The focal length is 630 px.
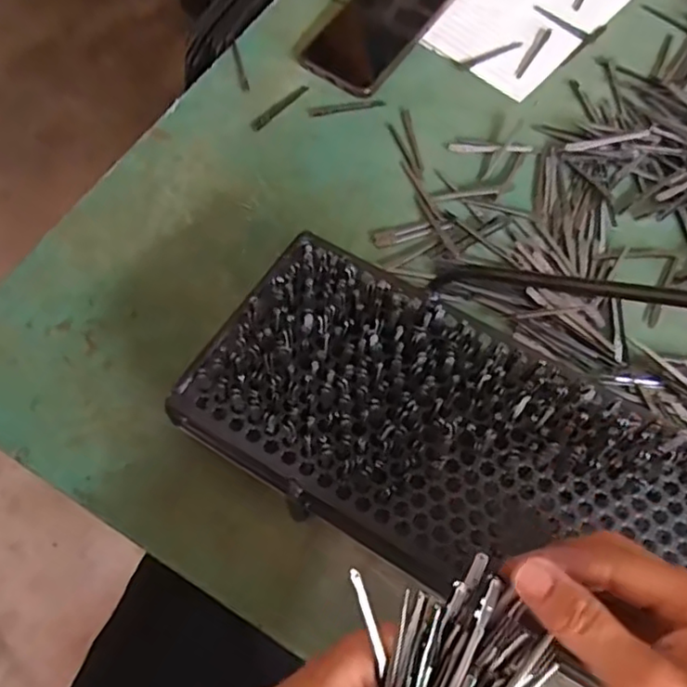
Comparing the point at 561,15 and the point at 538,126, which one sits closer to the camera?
the point at 538,126

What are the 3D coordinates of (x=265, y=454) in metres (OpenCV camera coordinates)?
(-0.042, 0.060, 0.340)

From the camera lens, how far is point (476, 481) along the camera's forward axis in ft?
1.104

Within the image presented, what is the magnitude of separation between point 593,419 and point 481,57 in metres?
0.374

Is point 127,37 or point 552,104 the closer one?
point 552,104

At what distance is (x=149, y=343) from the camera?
0.446m

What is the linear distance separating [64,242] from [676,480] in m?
0.443

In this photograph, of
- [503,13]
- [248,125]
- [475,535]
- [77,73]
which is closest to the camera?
[475,535]

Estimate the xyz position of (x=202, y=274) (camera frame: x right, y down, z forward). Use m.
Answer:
(-0.104, -0.051, 0.465)

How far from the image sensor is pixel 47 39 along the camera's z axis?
140.2 cm

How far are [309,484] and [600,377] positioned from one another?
0.737 ft

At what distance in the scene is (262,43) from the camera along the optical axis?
0.570 m

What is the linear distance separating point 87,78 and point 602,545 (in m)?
1.495

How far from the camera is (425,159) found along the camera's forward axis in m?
0.518

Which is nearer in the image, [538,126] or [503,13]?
[538,126]

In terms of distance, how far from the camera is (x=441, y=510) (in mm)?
329

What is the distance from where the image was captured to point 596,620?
234 mm

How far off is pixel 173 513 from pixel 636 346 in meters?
0.332

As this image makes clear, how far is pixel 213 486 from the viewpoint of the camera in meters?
0.399

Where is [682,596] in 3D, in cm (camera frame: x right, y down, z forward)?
(12.8, 9.5, 23.6)

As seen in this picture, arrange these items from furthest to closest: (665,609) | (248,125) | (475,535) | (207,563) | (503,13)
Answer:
(503,13) > (248,125) > (207,563) > (475,535) > (665,609)

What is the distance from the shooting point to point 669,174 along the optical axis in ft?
1.655

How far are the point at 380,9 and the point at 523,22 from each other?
0.842 m
